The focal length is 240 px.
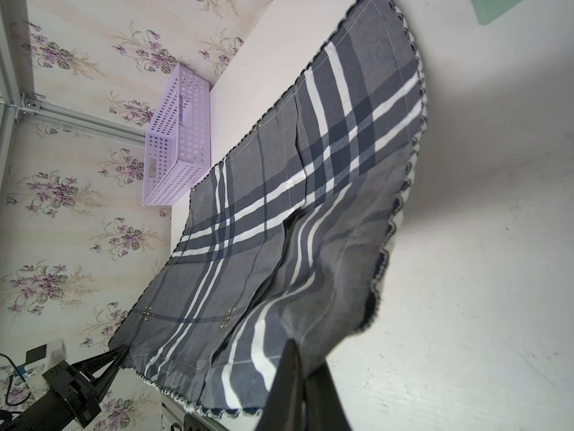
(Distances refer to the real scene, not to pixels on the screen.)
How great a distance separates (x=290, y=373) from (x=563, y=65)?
9.57 inches

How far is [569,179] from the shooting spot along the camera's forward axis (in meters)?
0.15

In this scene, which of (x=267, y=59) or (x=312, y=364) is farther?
(x=267, y=59)

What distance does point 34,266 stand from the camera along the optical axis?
2.062ft

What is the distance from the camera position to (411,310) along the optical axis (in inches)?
8.33

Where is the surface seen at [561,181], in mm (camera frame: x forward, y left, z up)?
(150, -179, 20)

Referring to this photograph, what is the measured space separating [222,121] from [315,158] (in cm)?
34.4

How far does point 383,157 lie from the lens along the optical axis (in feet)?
0.73

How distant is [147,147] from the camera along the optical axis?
2.670ft

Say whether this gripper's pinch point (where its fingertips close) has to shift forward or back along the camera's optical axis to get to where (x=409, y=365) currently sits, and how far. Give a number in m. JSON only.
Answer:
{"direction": "forward", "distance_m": 0.115}

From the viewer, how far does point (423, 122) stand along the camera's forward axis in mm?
196

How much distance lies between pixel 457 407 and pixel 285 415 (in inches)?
7.87

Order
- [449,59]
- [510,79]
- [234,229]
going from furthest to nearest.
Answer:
[234,229] > [449,59] > [510,79]

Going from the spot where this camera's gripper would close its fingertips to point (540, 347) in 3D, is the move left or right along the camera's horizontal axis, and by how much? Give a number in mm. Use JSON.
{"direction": "right", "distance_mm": 162}

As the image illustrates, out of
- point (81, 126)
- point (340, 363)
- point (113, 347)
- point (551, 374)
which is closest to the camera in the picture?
point (551, 374)

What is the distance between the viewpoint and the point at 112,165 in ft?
2.56

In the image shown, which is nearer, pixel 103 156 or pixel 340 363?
pixel 340 363

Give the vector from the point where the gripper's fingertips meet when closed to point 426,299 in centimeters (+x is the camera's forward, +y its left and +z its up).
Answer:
(10.8, -11.6, -1.7)

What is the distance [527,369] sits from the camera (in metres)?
0.15

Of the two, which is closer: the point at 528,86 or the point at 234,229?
the point at 528,86

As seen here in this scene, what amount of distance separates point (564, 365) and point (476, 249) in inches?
3.04

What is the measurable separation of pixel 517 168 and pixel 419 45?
0.14 m

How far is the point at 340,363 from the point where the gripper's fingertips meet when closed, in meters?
0.20

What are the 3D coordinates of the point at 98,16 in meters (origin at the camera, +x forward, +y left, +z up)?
(0.501, 0.381, 0.376)

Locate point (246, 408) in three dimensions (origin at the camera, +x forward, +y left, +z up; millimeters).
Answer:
(129, 21, -95)

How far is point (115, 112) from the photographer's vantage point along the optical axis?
73.3 cm

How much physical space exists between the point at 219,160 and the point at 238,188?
6.23 inches
